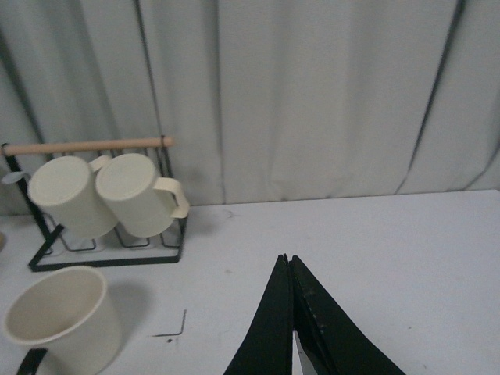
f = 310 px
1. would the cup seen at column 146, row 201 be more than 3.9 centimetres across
Yes.
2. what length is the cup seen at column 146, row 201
About 11.8 centimetres.
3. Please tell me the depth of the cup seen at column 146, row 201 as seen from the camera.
About 38.7 centimetres.
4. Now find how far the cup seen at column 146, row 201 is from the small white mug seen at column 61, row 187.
About 10.3 centimetres.
